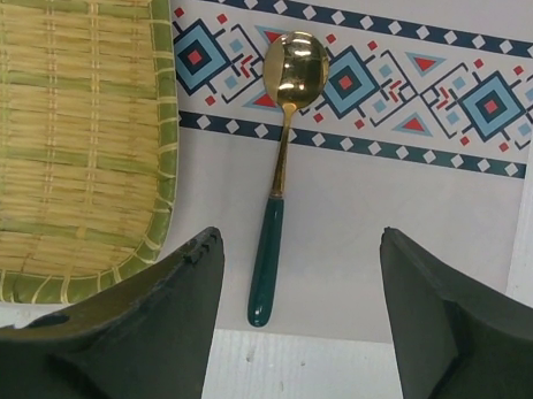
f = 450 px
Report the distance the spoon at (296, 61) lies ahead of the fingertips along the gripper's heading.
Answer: 0.140 meters.
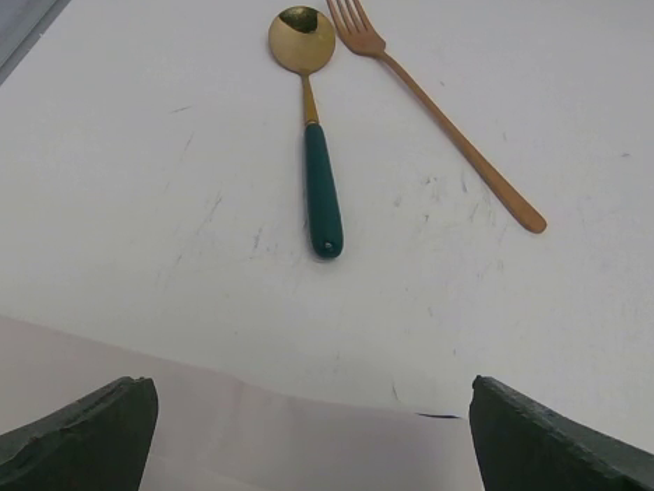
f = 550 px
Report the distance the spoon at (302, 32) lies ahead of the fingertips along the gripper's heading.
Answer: 0.249 meters.
